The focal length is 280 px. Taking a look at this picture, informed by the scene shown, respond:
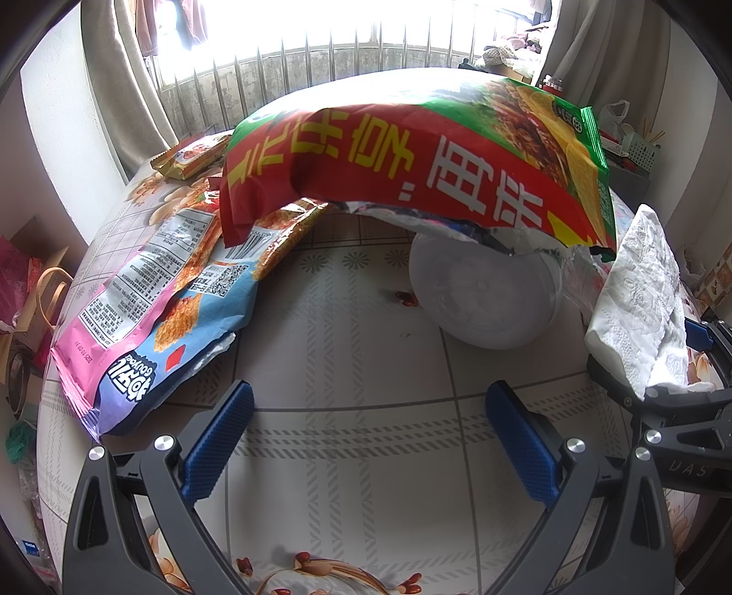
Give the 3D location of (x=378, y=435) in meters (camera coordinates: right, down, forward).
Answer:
(0.004, 0.051, 0.104)

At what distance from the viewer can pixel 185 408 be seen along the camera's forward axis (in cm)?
10.7

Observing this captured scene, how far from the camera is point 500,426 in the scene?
0.296 feet

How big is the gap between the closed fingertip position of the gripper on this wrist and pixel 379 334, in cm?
2.3

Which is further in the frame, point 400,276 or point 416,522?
point 400,276

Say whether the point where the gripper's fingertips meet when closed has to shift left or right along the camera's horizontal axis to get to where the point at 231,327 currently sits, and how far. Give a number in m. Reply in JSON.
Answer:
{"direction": "left", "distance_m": 0.061}

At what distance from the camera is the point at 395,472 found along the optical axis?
0.095 metres

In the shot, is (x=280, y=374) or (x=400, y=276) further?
(x=400, y=276)

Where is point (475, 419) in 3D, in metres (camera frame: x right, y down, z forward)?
(0.046, 0.047, 0.106)

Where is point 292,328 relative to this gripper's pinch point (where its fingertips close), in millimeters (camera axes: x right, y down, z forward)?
(-37, -25, 3)

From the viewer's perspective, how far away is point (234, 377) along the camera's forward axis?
0.118m

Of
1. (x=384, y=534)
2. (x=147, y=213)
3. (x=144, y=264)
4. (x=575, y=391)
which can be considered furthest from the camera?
(x=147, y=213)

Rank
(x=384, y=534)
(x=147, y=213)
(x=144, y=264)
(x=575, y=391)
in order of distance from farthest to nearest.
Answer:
1. (x=147, y=213)
2. (x=144, y=264)
3. (x=575, y=391)
4. (x=384, y=534)

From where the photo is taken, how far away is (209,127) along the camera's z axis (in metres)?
0.562

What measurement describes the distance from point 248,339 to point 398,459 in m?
0.089

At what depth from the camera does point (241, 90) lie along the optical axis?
19.85 inches

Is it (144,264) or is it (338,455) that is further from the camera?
(144,264)

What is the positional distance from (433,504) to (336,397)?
0.198 feet

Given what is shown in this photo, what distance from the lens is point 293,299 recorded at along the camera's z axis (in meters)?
0.144

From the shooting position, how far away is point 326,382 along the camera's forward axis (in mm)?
117

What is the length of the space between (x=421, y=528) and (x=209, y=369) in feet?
0.386

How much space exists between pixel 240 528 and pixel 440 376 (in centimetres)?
10.9

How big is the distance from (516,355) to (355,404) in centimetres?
8.1

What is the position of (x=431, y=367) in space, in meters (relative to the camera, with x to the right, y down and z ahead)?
(0.028, 0.026, 0.121)

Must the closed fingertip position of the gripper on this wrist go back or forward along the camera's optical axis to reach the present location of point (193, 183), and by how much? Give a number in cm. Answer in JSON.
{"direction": "forward", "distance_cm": 9.2}

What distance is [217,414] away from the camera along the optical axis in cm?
8.0
